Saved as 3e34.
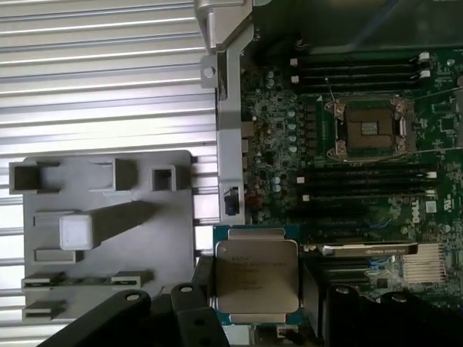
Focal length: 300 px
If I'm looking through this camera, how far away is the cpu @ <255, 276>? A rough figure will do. 0.14 m.
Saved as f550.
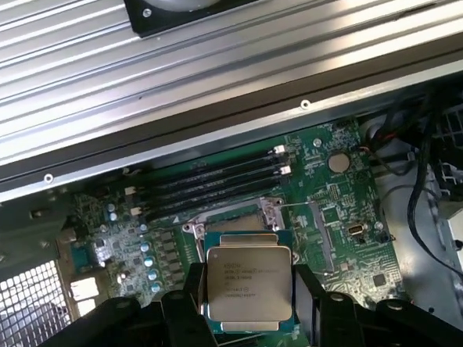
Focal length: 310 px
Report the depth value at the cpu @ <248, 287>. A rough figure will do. 0.14 m.
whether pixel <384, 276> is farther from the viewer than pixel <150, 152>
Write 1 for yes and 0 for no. 1
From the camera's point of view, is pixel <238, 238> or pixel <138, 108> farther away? Pixel <138, 108>.
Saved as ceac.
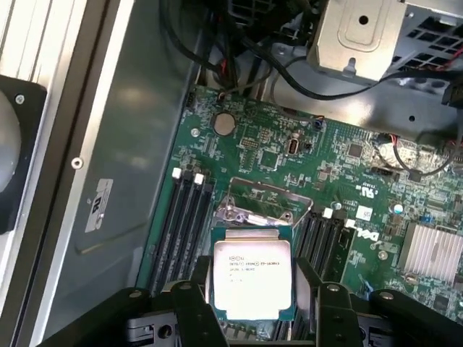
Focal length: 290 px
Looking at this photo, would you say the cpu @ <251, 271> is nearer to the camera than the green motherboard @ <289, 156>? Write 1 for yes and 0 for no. 1
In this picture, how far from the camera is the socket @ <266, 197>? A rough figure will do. 0.26 m.
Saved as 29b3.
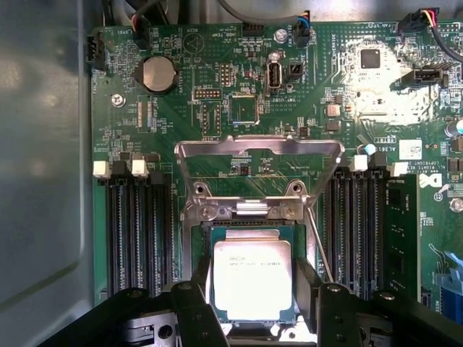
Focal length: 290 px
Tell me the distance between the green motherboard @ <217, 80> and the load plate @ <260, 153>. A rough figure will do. 0.05 m.
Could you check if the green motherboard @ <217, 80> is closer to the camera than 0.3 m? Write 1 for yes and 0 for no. 1
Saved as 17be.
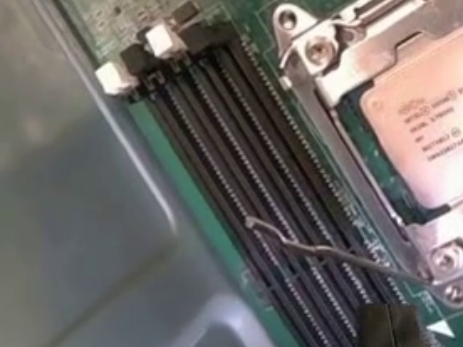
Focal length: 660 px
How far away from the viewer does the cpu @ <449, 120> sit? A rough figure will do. 0.17 m.
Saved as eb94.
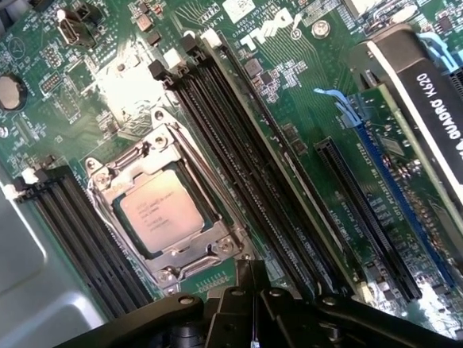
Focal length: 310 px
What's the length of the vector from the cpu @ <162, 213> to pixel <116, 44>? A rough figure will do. 0.10 m.
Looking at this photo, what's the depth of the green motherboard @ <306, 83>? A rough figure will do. 0.15 m.
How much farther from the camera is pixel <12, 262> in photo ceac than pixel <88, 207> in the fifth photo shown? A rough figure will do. 0.11 m.
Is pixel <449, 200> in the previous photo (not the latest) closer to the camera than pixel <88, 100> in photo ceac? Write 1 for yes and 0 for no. 0
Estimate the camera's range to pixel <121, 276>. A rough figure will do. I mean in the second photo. 0.31 m.
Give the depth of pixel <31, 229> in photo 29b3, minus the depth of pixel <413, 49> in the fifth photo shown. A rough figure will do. -0.05 m.
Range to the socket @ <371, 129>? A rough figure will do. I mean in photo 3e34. 0.35 m.
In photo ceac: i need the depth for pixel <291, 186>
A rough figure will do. 0.26 m.
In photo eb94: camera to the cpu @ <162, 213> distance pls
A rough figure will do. 0.18 m.
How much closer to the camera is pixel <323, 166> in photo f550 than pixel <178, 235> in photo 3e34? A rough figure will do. 0.06 m.
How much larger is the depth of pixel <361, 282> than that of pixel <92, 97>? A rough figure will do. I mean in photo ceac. 0.14 m.
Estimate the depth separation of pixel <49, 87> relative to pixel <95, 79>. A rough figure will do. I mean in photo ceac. 0.18 m.
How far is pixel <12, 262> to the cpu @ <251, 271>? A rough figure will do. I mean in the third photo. 0.30 m.
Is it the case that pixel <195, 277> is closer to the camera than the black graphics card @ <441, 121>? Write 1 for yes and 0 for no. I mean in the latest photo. 0
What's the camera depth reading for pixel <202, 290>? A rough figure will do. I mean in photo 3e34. 0.11 m.
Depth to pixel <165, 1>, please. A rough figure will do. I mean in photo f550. 0.32 m.
